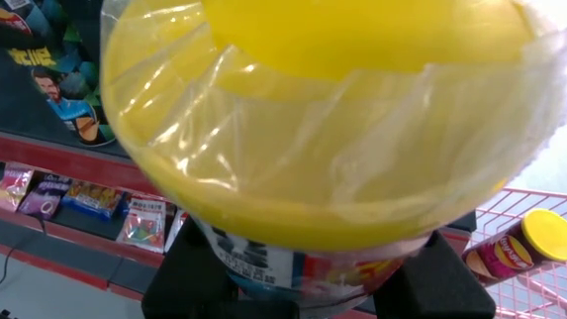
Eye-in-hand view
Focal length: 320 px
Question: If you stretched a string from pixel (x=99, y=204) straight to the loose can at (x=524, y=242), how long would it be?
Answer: 0.868 m.

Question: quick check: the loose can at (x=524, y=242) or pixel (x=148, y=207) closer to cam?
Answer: The loose can at (x=524, y=242).

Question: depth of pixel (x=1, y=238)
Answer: 1.201 m.

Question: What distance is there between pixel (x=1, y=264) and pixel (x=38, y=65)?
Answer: 1.328 m.

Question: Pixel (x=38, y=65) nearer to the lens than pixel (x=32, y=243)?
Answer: Yes.

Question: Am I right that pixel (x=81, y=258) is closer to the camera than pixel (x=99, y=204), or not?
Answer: No.

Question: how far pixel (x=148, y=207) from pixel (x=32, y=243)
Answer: 0.777 m.

